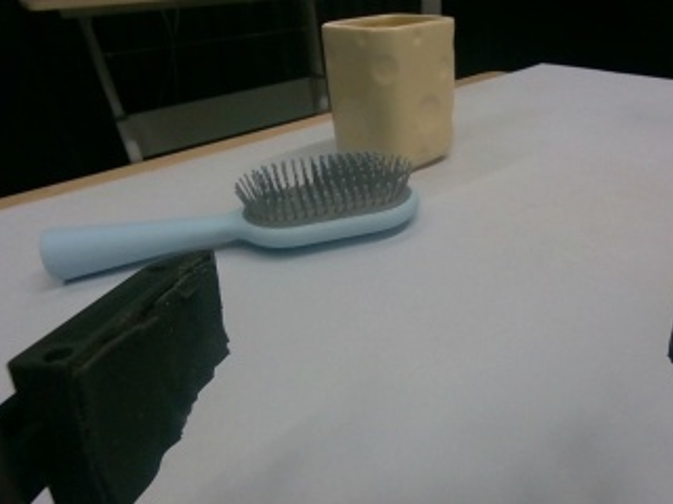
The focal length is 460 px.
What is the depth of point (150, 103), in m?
1.615
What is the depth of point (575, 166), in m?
0.374
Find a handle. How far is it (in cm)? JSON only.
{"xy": [83, 250], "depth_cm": 25.9}
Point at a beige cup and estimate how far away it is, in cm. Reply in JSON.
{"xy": [390, 49], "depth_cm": 31.8}
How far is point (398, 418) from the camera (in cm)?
17.8
